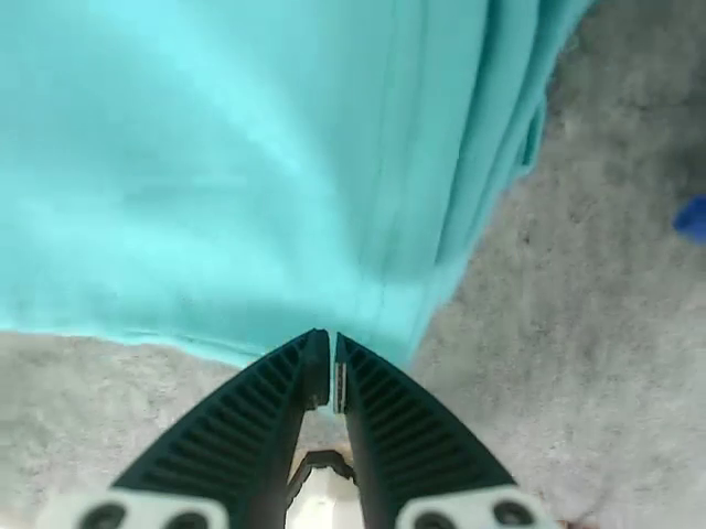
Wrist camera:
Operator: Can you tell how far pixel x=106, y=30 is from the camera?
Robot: 11.7 cm
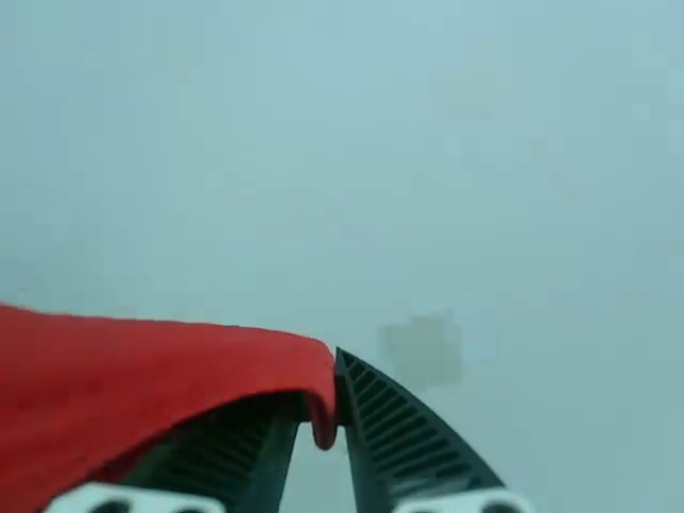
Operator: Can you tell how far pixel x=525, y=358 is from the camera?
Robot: 40.0 cm
